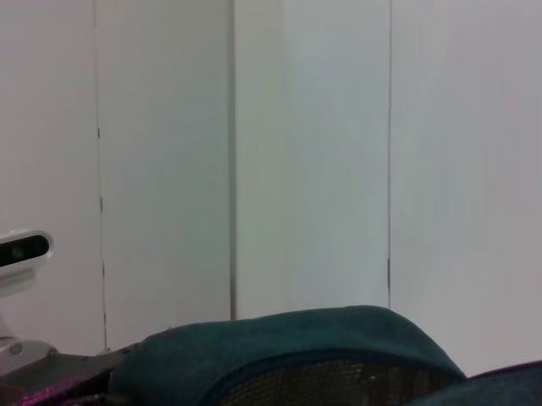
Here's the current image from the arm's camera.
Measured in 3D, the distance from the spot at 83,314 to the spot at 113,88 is 0.61 m.
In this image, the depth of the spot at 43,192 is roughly 1.32 m.
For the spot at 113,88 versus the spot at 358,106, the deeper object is the spot at 113,88.
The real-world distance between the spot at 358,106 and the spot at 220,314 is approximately 0.89 m.
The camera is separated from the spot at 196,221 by 1.45 m.
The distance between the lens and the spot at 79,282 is 1.39 m.
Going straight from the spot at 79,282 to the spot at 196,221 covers 0.35 m.
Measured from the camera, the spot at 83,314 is 1.40 m away.
